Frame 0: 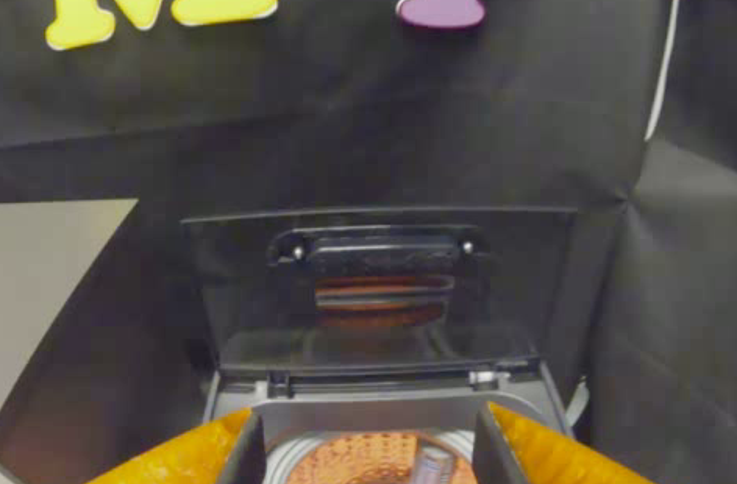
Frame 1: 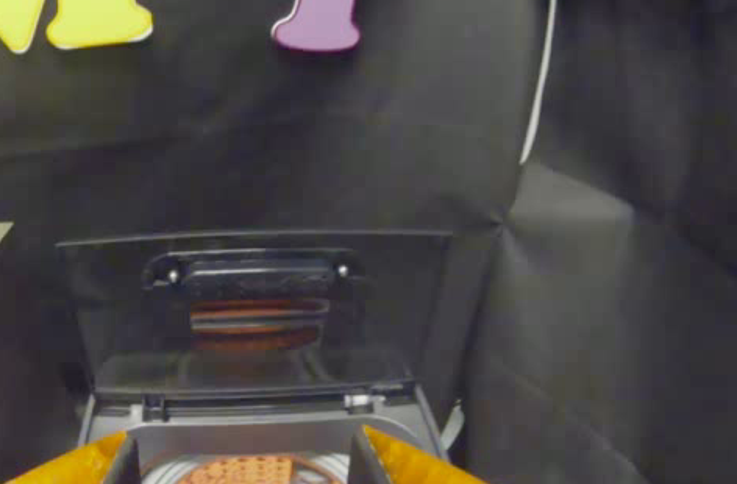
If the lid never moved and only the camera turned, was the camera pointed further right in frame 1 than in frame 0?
Yes
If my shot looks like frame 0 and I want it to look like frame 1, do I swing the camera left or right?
Right
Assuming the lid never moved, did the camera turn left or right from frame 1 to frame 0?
Left
